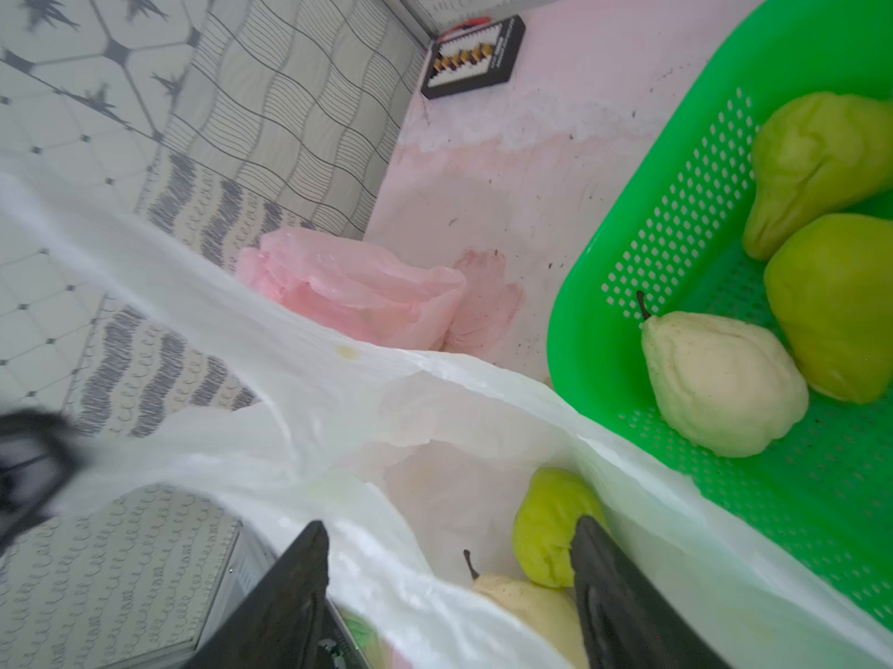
How far do I need to slide sideways to line up with the green basket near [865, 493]? 223 mm right or so.
Please say distance from gripper finger tip until the pink bag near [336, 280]. approx 261 mm
Based on this wrist cam shot, is the green pear near [872, 284] left of where the TCP is now? Write 1 for yes and 0 for no. 0
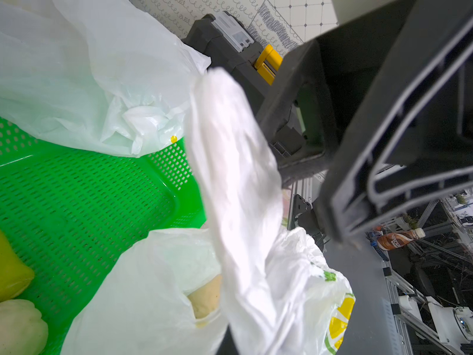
How far do I need to slide sideways to line up with the plain white bag near [84, 72]? 219 mm left or so.
Please say distance from gripper finger tip until the green basket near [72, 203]. approx 321 mm
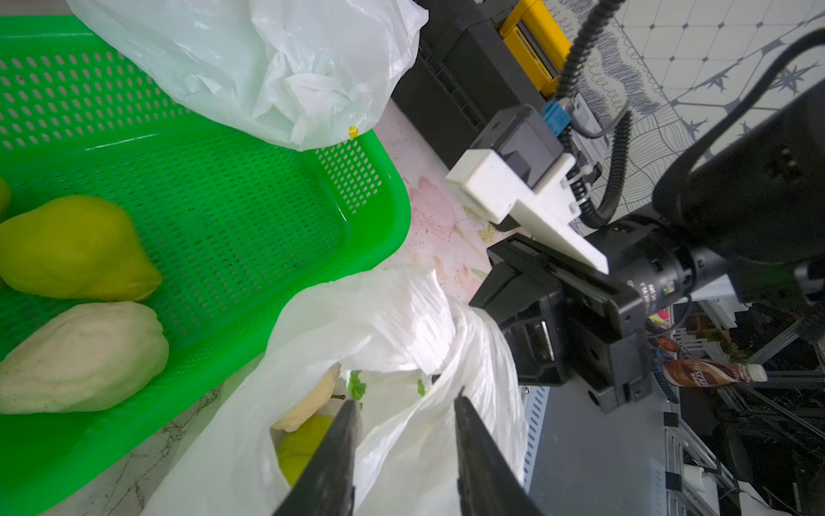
How far do I need to slide sideways to line up with the green basket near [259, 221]? 167 mm left or so.
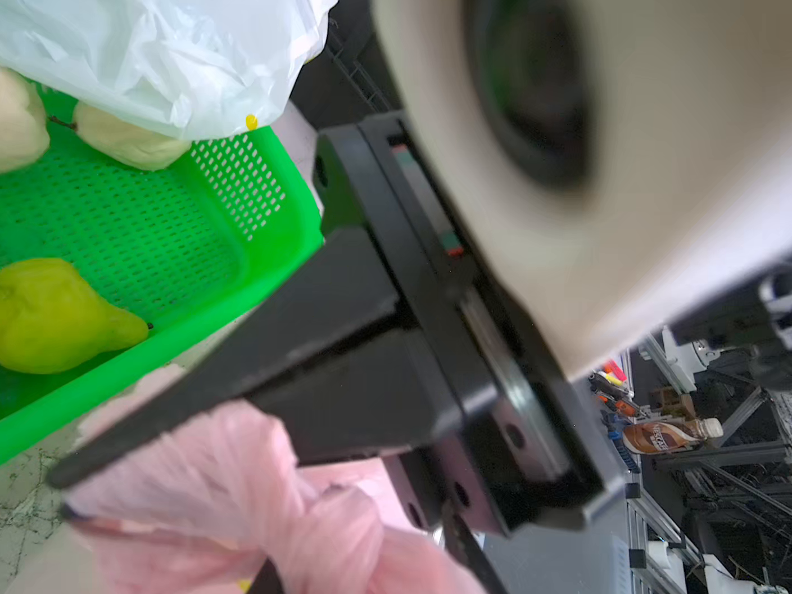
How far do I need to slide sideways to line up with the green basket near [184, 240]? 182 mm left or so.
